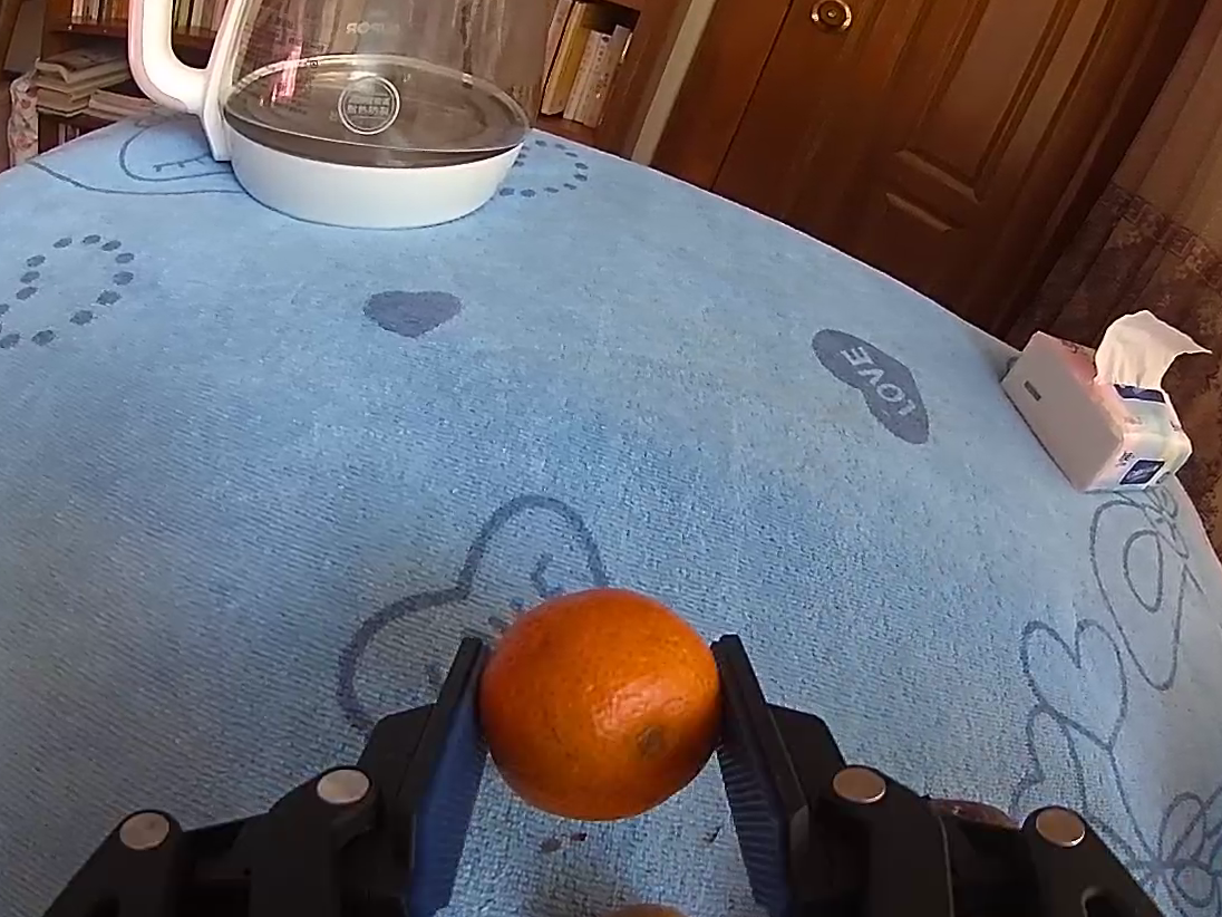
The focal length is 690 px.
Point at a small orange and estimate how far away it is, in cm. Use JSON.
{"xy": [598, 692], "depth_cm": 9.3}
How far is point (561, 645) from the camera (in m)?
0.097
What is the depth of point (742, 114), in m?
1.152
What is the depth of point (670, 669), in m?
0.098
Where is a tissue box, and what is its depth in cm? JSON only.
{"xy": [1106, 435], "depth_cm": 30.2}
